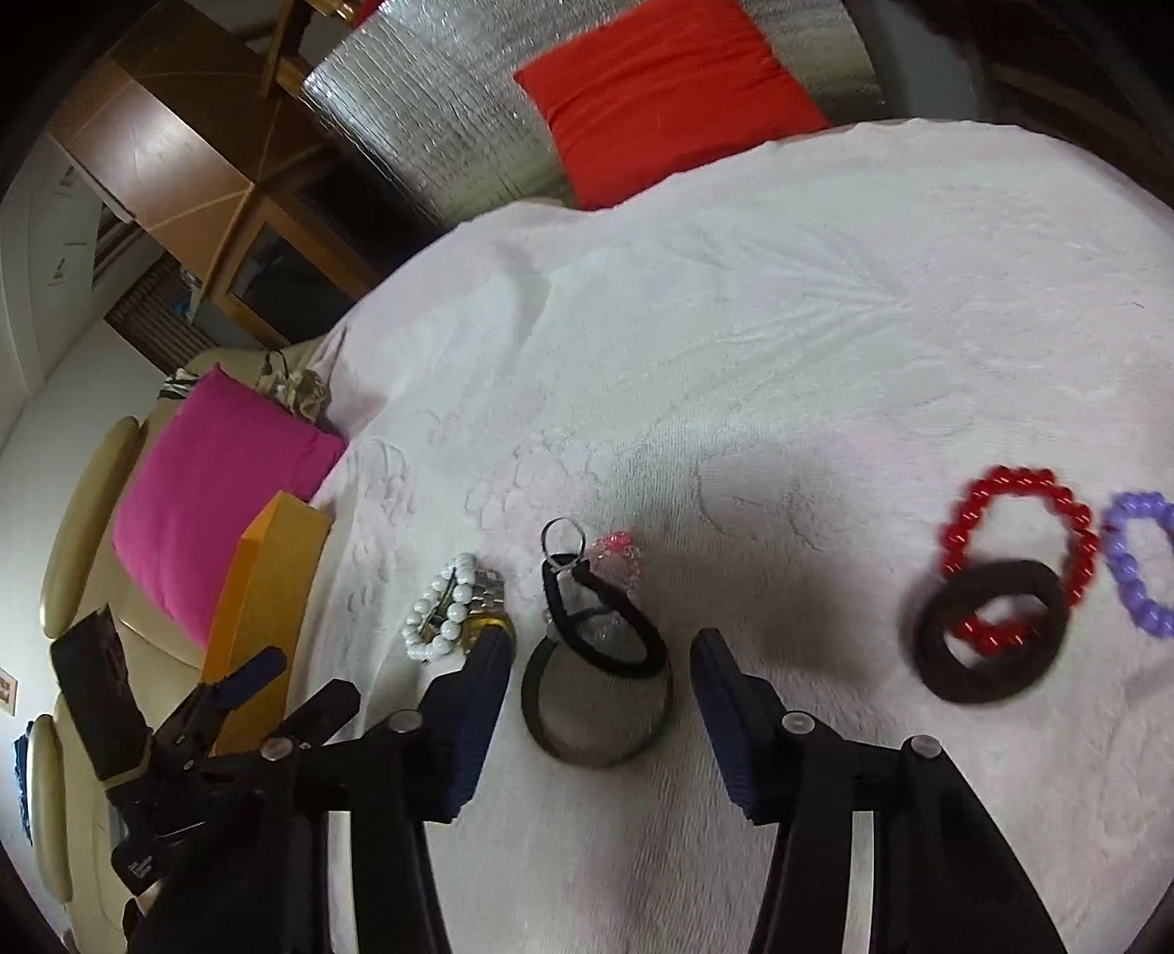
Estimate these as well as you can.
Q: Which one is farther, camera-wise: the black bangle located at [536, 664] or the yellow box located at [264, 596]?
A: The yellow box.
